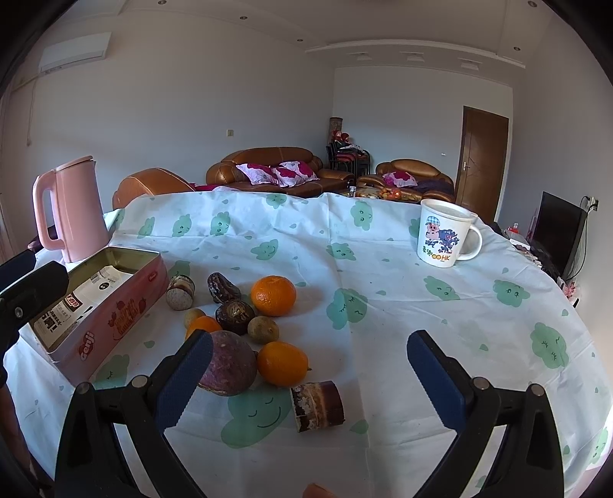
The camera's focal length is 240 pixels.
Work out how far point x=333, y=257 is from the camera's viewpoint. Tell me briefly.
Estimated at 36.2 cm.
What distance separates the open pink tin at x=115, y=306 from the camera? Tell me briefly.
Approximately 18.2 cm.
closer one? the cut cane-like stub at x=318, y=405 / point x=159, y=260
Tell me briefly.
Closer: the cut cane-like stub at x=318, y=405
Please tell me whether point x=464, y=267 or the purple round fruit at x=230, y=364 is farther from the camera. Answer in a sentence.
Point x=464, y=267 is the more distant one.
What's farther from the viewpoint: point x=250, y=133 or point x=483, y=365? Answer in a sentence.
That would be point x=250, y=133.
